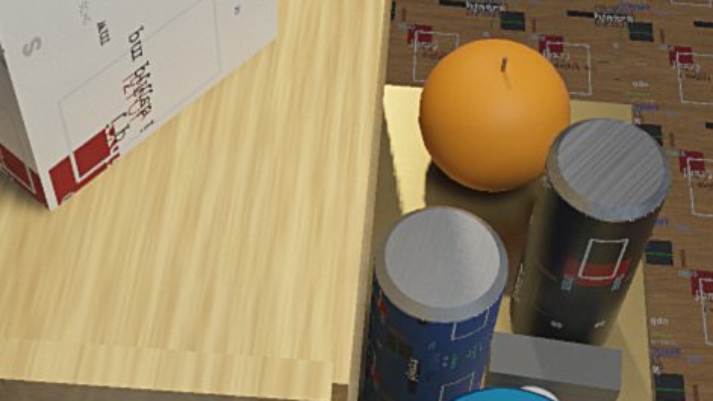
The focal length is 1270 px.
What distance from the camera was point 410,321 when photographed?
49.0 cm

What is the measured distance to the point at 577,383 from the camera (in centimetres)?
58.2

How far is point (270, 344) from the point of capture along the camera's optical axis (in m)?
0.275

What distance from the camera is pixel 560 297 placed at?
1.872 feet

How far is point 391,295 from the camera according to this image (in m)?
0.489

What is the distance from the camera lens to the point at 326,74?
1.039 ft

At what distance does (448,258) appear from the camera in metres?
0.495

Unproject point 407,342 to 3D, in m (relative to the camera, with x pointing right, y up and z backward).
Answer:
(0.021, -0.056, -0.504)

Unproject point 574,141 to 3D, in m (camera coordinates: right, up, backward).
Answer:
(0.092, 0.025, -0.529)

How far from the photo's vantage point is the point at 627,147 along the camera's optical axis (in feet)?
1.732

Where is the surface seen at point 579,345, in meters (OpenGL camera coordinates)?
(0.105, -0.068, -0.593)

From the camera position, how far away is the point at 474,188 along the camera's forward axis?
2.161 ft
